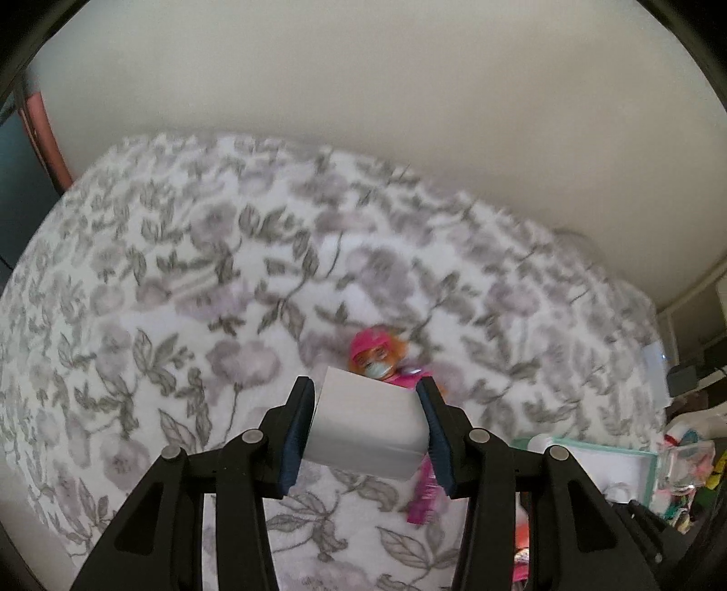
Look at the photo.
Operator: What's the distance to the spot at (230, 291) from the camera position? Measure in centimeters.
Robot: ~24 centimeters
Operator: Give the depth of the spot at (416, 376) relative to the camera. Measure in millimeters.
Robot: ~217 millimeters
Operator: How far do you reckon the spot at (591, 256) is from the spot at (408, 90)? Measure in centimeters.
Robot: ~40 centimeters
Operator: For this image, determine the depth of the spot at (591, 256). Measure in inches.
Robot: ~14 inches
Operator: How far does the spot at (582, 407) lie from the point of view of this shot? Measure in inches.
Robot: ~9 inches
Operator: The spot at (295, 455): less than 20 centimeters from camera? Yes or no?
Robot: yes
